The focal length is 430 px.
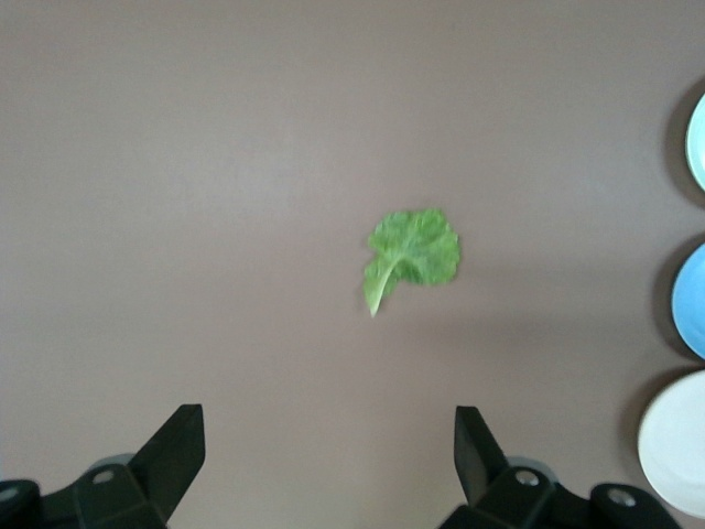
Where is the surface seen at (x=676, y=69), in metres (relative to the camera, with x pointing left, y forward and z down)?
(-0.434, 0.574, -0.270)

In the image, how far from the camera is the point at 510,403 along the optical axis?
645mm

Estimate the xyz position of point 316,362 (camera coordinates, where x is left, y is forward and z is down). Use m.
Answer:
(0.061, 0.659, 0.143)

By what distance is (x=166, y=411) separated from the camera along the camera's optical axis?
27.07 inches

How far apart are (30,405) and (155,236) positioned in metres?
0.365

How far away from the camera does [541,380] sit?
0.638m

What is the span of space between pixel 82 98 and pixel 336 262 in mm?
456

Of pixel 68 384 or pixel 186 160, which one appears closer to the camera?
pixel 186 160

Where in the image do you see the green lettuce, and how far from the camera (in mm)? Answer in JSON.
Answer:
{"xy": [410, 254], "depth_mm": 617}

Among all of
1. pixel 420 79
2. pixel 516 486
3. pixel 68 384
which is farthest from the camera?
pixel 68 384

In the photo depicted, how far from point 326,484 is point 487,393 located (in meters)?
0.294

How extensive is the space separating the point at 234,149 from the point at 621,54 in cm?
55.7

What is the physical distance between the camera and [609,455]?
64.4 cm

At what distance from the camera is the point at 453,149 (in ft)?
1.993

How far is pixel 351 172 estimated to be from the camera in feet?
2.038

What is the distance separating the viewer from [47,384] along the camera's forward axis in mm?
697

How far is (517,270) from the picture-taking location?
24.46 inches
